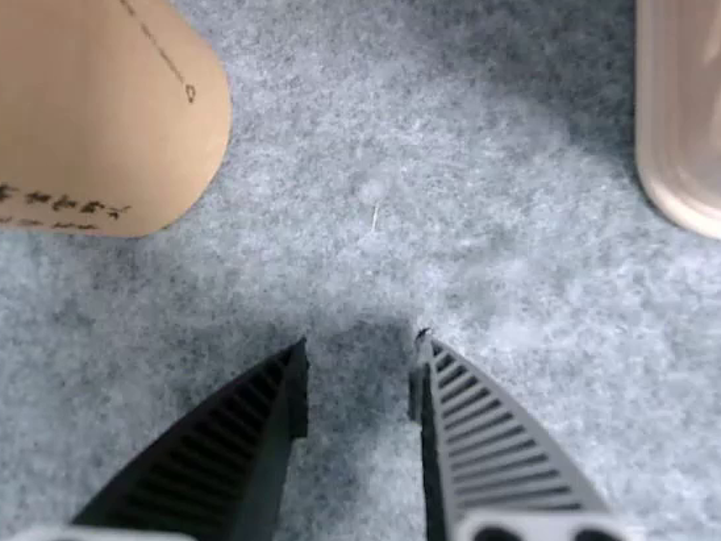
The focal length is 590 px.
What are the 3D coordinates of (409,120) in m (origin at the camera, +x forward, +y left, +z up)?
(0.131, -0.011, 0.033)

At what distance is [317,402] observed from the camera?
0.13 metres

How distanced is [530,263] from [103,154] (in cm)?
8.5

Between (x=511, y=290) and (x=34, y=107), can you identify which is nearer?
(x=34, y=107)

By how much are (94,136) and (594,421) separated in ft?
0.35

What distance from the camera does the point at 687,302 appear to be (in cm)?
12.1

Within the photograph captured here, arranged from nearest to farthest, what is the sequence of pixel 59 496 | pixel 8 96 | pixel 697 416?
pixel 8 96 → pixel 697 416 → pixel 59 496

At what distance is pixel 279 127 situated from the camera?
13.4 cm

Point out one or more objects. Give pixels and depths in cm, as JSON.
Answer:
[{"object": "cup", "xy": [49, 87], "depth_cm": 7.7}]

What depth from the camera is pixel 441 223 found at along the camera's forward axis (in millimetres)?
129

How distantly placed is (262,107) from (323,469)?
8.2cm

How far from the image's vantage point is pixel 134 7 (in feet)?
0.30

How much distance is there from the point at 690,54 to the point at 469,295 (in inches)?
2.37

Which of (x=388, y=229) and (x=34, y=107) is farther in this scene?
(x=388, y=229)

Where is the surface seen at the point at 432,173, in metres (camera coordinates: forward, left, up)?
(0.130, -0.016, 0.021)

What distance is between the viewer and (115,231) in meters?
0.12

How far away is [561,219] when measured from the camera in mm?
126

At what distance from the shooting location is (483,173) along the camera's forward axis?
129mm
